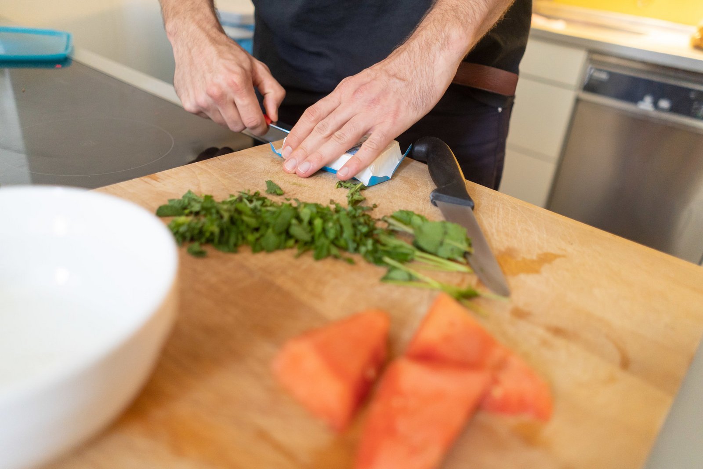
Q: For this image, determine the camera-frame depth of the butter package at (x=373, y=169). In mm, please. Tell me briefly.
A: Roughly 846 mm from the viewpoint.
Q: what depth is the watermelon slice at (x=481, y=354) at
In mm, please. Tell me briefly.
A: About 570 mm from the camera.
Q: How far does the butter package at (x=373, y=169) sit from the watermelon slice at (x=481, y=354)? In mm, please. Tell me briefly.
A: About 344 mm apart.
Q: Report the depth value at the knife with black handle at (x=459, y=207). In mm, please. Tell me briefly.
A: Its depth is about 800 mm.
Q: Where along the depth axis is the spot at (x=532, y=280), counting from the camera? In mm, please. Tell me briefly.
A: 703 mm from the camera.
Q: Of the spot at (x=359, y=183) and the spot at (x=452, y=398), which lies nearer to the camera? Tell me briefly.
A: Closer: the spot at (x=452, y=398)
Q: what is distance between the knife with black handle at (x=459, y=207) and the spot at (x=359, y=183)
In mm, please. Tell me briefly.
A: My estimate is 133 mm.
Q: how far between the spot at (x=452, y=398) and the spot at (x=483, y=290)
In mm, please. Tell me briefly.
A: Somewhere around 184 mm.
